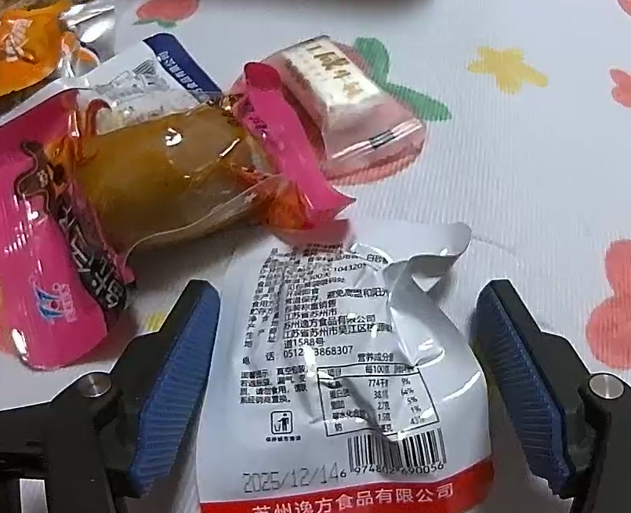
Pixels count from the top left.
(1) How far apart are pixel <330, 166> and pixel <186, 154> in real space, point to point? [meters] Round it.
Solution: 0.05m
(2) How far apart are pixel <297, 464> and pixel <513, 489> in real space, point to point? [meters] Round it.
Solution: 0.05m
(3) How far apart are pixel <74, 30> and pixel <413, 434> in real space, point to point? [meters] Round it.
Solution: 0.20m
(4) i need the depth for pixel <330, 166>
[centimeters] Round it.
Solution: 15cm
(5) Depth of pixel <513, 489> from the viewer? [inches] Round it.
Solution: 4in
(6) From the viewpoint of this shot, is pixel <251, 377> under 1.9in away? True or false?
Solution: False
